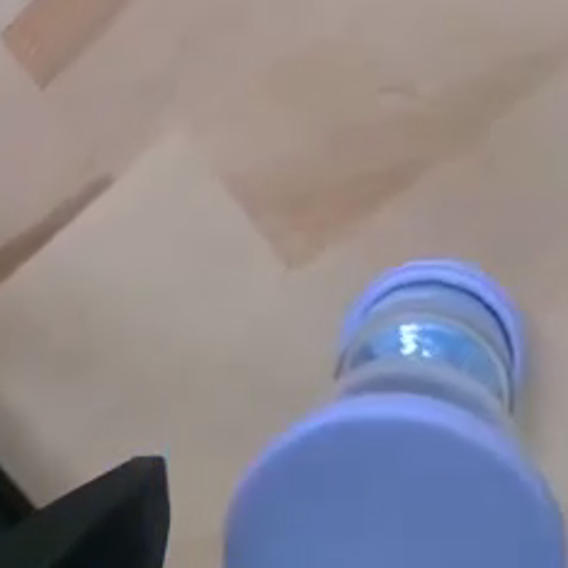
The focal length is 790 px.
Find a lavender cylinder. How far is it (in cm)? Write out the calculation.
Pixel: (404, 513)
Endpoints: (224, 528), (536, 465)
Size in pixels = √((536 − 224)² + (528 − 465)²) = 318 px
Real size ≈ 4.0 cm
Depth = focal length × real size / size in pixels = 790 × 4.0 / 318 = 9.9 cm
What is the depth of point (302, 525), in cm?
9.9
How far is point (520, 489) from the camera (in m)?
0.09
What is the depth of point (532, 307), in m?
0.18
